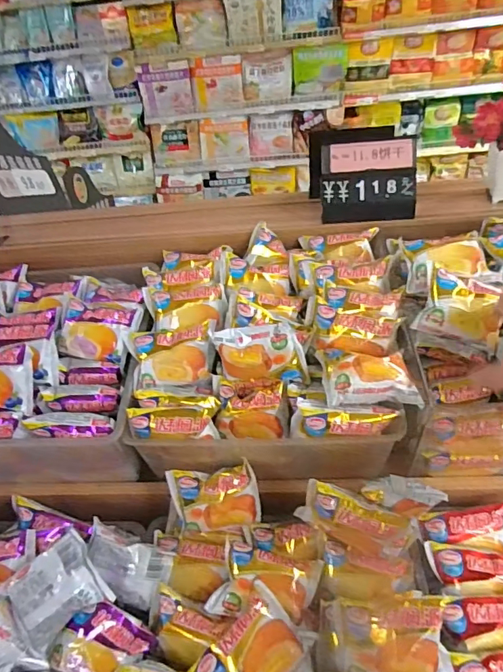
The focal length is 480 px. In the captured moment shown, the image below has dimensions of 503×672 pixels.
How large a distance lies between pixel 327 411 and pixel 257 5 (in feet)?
8.67

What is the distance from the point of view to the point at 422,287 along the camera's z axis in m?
0.54

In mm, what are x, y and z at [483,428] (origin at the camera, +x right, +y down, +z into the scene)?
(233, 93, 491)

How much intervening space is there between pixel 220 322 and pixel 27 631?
0.37 m

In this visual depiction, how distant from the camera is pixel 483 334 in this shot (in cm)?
51.4

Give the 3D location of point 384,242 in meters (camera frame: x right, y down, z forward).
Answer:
(0.175, -0.123, 0.643)

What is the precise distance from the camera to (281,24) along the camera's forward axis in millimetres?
2501

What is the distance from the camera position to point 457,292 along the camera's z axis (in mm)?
517

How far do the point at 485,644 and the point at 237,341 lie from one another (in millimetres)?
370

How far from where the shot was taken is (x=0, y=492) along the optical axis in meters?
0.59

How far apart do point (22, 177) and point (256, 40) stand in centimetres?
205.7

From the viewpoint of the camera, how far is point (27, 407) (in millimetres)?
509

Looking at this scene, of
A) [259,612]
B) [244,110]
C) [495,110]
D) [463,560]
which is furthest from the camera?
[244,110]

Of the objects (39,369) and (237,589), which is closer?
(237,589)

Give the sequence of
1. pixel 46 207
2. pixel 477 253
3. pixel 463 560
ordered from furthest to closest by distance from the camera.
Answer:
pixel 46 207 → pixel 477 253 → pixel 463 560

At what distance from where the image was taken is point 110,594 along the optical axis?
0.47 meters

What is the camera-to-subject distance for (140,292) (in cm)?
59.2

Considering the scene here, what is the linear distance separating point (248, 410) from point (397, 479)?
0.543 ft

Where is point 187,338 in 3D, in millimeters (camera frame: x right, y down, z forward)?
(-75, 3, 554)

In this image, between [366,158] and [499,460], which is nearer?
[499,460]

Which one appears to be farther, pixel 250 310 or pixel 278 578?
pixel 250 310

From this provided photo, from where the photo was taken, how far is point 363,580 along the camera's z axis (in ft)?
1.60

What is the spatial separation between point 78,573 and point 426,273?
0.47 metres
